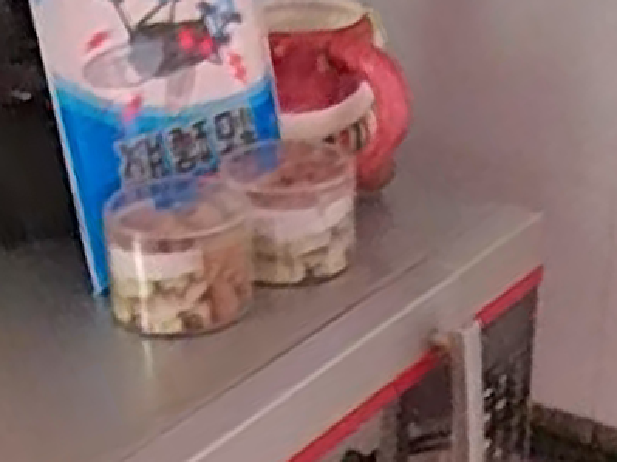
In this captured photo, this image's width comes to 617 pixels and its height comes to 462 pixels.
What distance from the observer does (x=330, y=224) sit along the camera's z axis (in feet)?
2.222

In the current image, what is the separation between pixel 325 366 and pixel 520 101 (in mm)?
417

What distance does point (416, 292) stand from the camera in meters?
0.679

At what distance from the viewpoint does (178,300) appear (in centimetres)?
62.8

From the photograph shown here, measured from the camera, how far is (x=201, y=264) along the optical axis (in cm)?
62.2

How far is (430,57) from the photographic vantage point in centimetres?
99.5

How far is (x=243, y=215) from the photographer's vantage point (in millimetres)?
660

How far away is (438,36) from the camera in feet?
3.249

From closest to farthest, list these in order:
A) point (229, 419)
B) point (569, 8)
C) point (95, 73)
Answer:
1. point (229, 419)
2. point (95, 73)
3. point (569, 8)

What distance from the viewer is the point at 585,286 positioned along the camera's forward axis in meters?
0.960

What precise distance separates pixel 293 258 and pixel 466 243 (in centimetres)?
11.4

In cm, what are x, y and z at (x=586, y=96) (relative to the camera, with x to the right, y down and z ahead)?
(21.7, -10.5, 93.5)

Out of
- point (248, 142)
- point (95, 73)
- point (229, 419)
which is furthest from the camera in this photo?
point (248, 142)

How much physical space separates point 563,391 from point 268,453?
0.469m

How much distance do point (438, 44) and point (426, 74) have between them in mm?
28

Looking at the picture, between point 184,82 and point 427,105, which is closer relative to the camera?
point 184,82

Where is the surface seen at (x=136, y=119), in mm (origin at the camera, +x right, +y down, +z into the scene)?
(-94, -61, 677)

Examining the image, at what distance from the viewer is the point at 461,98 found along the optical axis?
0.986 meters

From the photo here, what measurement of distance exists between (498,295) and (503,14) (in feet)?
1.019

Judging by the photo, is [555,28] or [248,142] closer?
[248,142]

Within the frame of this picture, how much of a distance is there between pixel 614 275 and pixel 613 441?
0.463ft

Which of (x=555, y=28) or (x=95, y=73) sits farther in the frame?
(x=555, y=28)

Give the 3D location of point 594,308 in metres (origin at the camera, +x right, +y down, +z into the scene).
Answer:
(0.230, 0.062, 0.963)
